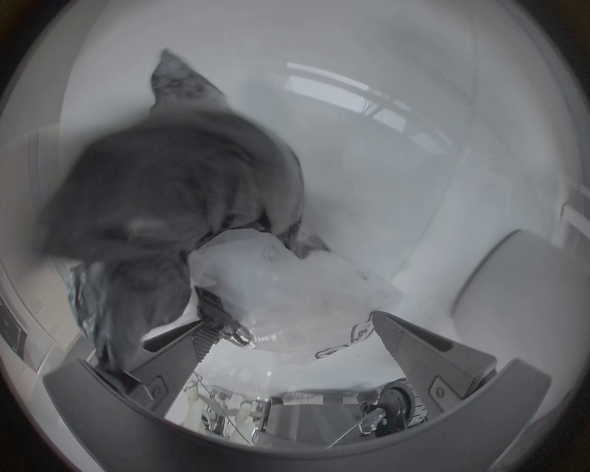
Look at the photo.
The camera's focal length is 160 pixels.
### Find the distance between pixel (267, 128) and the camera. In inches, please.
3.8 inches from the camera.

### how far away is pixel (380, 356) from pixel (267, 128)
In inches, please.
roughly 13.8 inches

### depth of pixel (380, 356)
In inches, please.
Somewhere near 8.4 inches.

